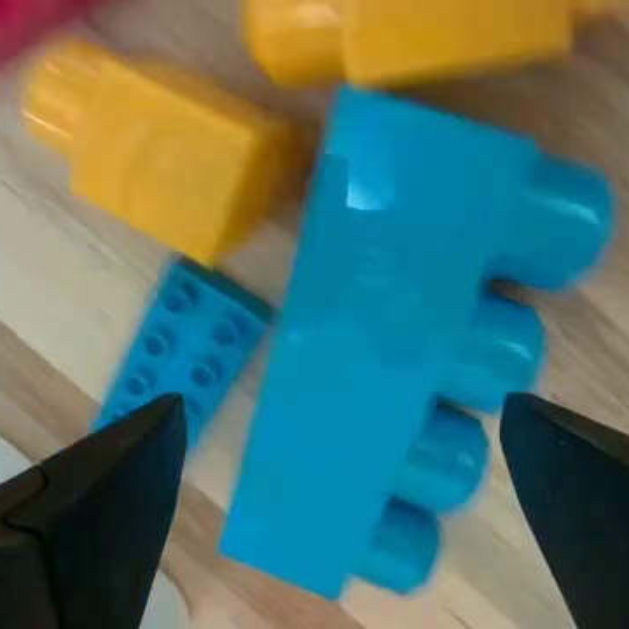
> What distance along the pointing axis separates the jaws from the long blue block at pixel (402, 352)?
1.5 cm.
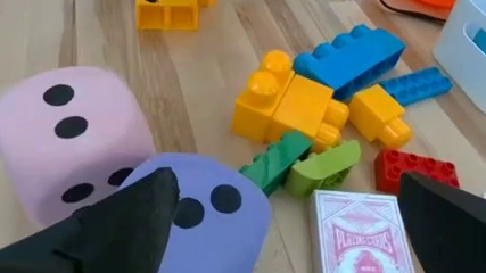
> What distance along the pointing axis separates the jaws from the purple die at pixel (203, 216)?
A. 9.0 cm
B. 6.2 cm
B. 6.2 cm
